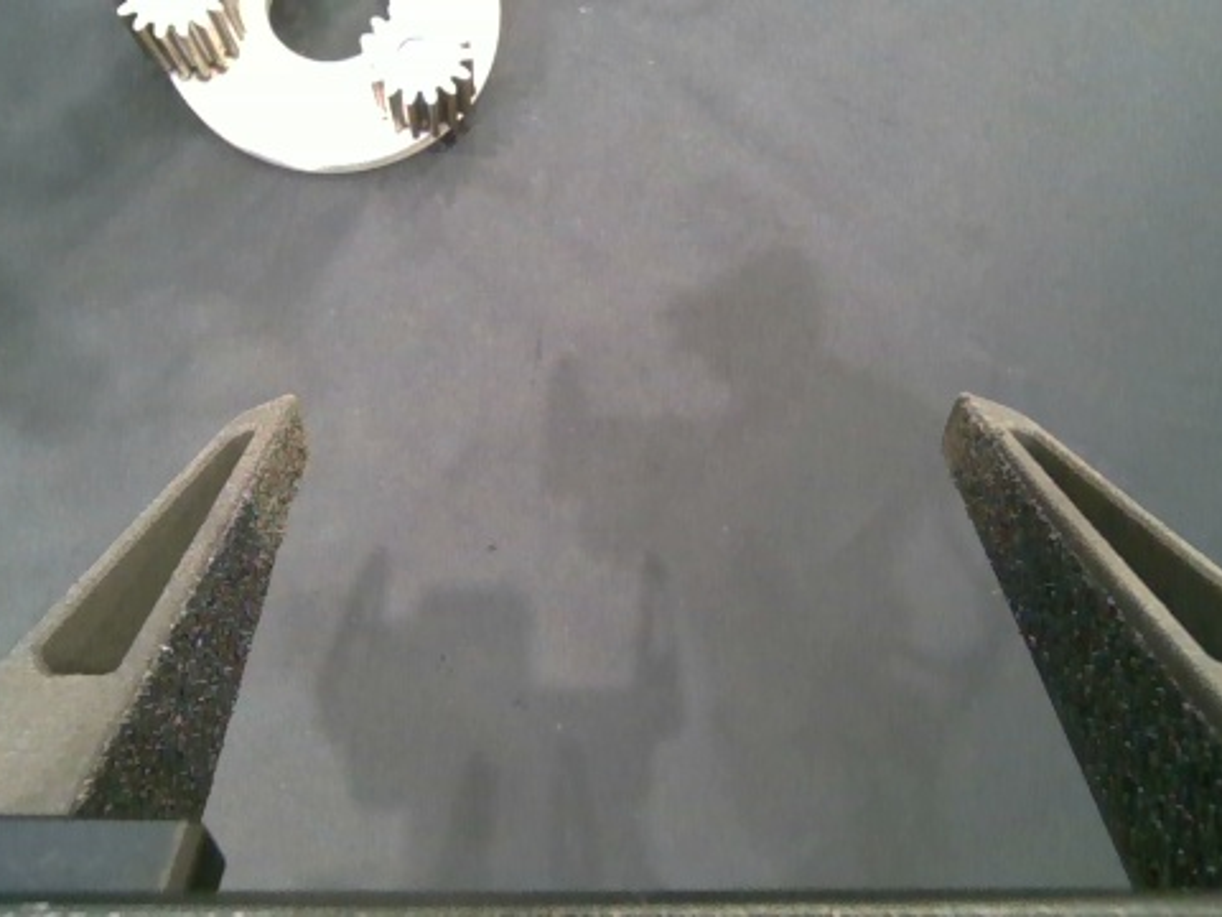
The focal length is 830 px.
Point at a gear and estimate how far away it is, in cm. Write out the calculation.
Location: (199, 42)
Edge pixels: (138, 40), (238, 40)
Apparent size = 238 − 138 = 100 px
Physical size ≈ 3.7 cm
Depth = focal length × physical size ÷ apparent size = 830 × 3.7 ÷ 100 = 30.7 cm
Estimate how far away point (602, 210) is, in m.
0.338
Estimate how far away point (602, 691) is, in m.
0.311
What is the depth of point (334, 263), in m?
0.327
